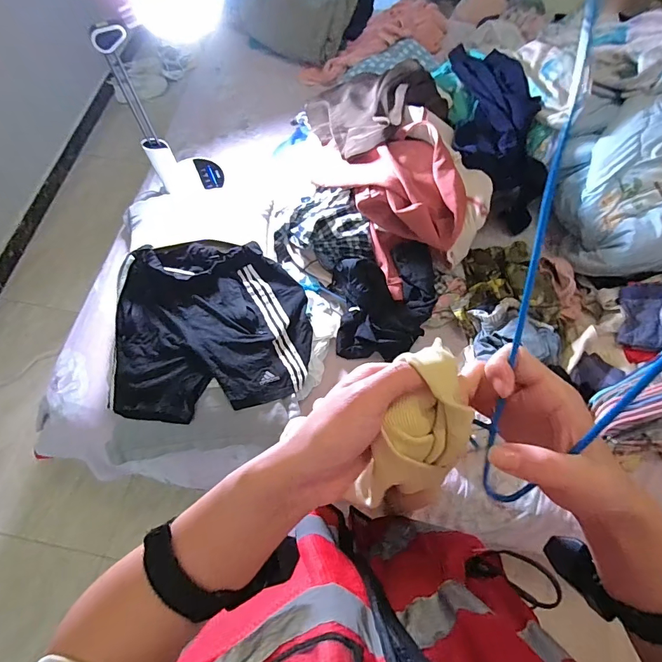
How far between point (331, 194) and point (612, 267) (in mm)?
703

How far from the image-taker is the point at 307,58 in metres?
1.288

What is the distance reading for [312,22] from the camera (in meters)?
1.260

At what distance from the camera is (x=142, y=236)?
3.470ft

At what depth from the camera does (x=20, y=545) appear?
4.042ft

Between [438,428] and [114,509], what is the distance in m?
1.555

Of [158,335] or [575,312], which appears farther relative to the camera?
[575,312]

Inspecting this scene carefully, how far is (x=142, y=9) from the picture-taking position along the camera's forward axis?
67.51 inches

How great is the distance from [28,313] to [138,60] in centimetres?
116.5

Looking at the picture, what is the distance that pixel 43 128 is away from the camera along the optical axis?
60.72 inches

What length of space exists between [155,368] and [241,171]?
0.656 metres

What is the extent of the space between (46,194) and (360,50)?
52.26 inches

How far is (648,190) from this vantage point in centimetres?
91.0

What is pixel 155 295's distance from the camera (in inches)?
34.68

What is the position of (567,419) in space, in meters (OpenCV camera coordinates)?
(0.146, 0.055, 0.247)

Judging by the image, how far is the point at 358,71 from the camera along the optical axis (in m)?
1.256

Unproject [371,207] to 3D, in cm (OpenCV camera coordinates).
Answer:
(9.7, -29.3, 94.6)

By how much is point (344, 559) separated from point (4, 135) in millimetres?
1809

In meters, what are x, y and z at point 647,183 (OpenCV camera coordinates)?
(0.722, -0.337, 0.909)

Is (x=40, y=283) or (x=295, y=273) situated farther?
(x=40, y=283)

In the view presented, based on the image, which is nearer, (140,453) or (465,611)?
(465,611)

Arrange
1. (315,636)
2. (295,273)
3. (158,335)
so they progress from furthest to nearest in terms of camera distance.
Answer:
(295,273)
(158,335)
(315,636)

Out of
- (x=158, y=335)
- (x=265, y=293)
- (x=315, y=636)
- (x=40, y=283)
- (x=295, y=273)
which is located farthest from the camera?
(x=40, y=283)
